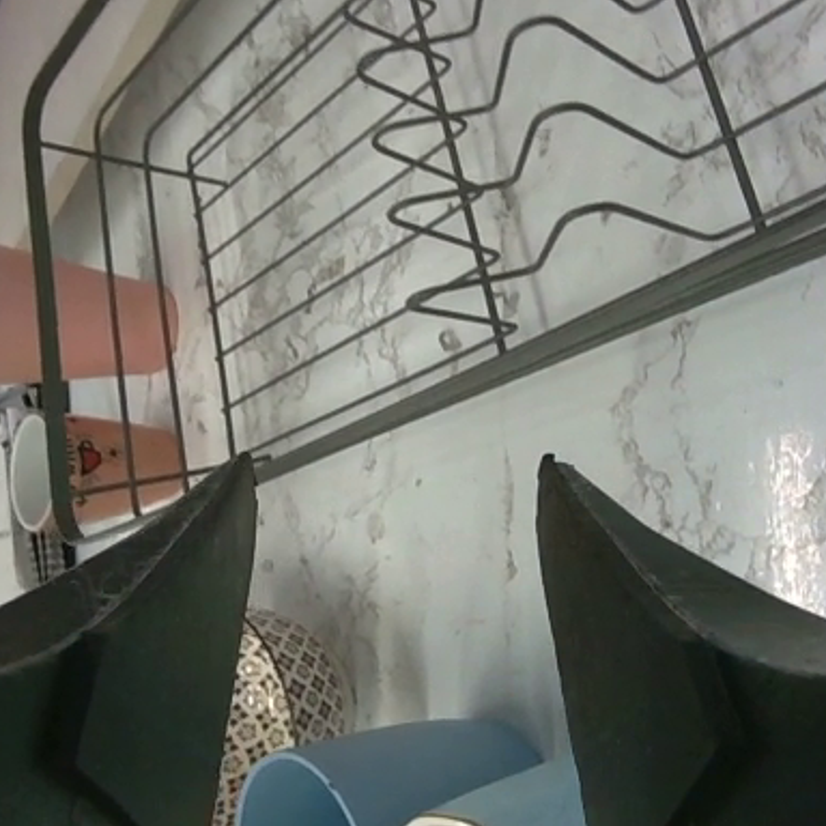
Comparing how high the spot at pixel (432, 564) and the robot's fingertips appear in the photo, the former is lower.
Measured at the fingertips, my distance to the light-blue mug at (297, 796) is 22.1 centimeters.
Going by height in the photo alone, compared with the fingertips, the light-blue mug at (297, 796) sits lower.
